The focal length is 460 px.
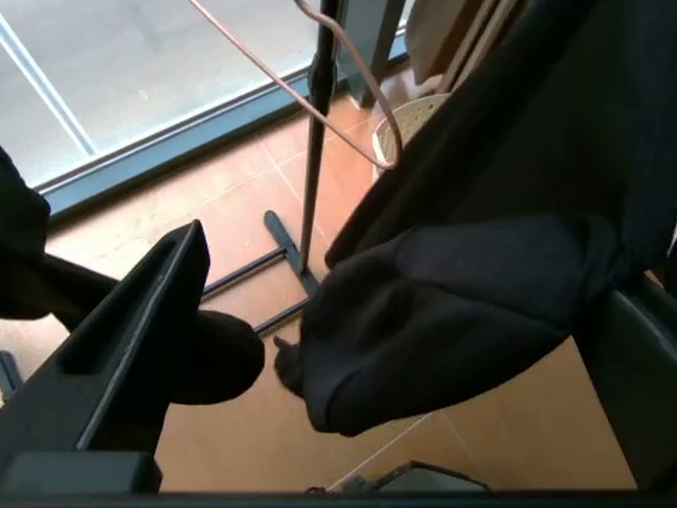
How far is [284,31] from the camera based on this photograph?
132.2cm

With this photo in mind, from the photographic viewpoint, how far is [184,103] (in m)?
1.328

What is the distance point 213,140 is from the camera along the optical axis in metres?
1.342

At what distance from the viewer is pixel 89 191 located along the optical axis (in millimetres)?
1242

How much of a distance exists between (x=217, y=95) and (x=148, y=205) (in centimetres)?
39.0

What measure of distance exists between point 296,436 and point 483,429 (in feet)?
1.520

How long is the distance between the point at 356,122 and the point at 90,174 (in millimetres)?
787

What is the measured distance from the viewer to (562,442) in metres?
1.131

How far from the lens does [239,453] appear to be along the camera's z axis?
1.091 metres

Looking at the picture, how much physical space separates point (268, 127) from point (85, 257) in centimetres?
64.0

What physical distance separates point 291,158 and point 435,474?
3.067 ft

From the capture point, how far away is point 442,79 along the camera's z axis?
57.70 inches

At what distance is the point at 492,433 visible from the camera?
3.700 feet

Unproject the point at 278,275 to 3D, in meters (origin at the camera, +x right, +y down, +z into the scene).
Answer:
(-0.161, 0.059, 1.251)

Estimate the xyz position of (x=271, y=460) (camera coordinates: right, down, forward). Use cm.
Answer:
(-15.9, 49.5, 109.3)

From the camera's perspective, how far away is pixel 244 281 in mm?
1235

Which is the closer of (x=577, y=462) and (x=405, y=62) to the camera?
(x=577, y=462)

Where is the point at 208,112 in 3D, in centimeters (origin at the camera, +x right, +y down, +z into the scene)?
(-38.7, -42.3, 136.7)

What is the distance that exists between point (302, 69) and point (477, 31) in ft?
1.784
